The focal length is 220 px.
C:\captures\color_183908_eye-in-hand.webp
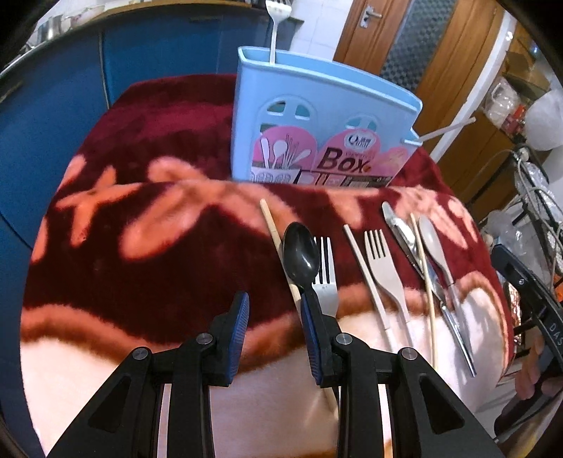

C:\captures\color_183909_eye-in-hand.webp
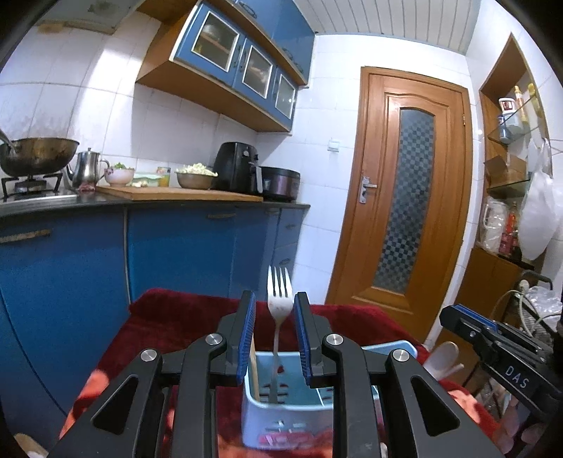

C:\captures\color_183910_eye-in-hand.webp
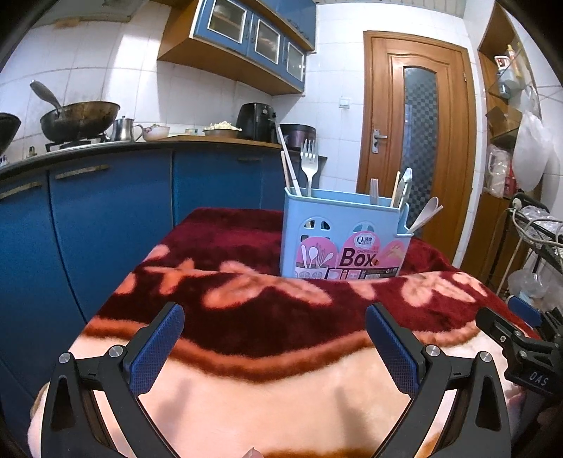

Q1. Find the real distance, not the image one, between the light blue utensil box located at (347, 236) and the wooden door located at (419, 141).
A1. 1431 millimeters.

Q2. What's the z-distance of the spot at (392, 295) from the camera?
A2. 243 millimeters.

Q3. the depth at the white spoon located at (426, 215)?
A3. 250 millimeters.

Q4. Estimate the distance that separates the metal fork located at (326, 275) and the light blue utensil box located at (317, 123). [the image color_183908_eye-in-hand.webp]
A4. 109 millimeters.

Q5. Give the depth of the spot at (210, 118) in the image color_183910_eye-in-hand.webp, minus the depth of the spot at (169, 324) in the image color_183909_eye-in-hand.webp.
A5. 837 millimeters.

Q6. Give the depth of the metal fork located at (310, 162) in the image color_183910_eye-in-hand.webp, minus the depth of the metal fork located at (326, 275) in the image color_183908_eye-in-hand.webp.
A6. 144 millimeters.

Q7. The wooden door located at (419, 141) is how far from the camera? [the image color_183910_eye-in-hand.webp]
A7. 1144 millimeters.

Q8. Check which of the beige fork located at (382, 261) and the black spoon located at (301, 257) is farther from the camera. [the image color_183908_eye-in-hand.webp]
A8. The beige fork.

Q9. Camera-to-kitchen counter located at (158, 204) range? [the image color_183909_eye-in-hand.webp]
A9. 510 millimeters.

